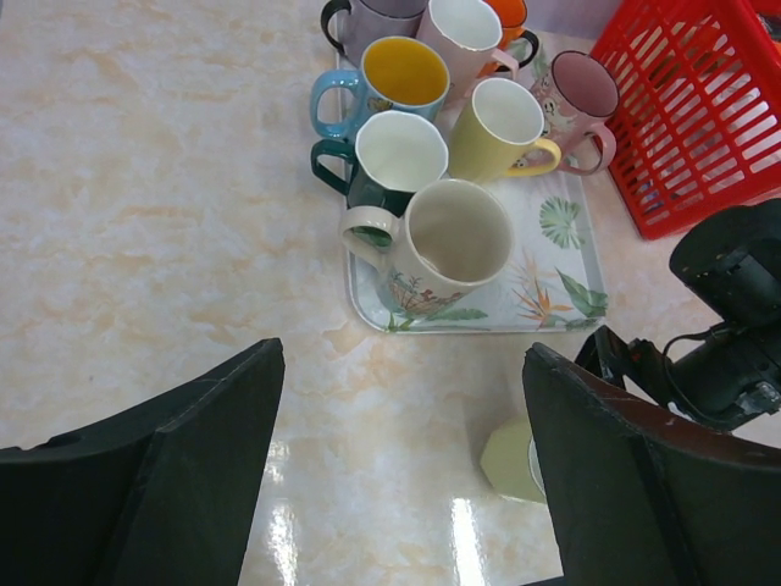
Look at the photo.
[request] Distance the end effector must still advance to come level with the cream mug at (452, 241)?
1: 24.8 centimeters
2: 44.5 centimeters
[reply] 1
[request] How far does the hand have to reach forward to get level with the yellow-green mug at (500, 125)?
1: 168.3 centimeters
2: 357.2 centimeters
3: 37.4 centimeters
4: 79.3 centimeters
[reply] 3
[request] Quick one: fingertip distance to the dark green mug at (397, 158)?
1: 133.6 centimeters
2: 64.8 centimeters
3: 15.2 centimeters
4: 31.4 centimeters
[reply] 4
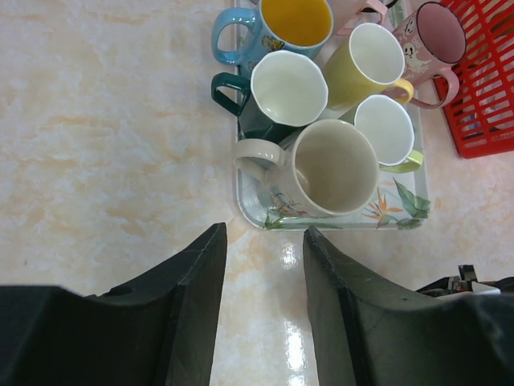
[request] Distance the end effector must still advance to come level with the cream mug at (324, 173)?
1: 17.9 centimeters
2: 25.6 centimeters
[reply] 1
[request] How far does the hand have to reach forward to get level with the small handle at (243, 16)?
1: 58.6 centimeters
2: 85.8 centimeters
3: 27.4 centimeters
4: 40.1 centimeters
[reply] 3
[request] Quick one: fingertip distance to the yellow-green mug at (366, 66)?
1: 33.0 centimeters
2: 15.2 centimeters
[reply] 1
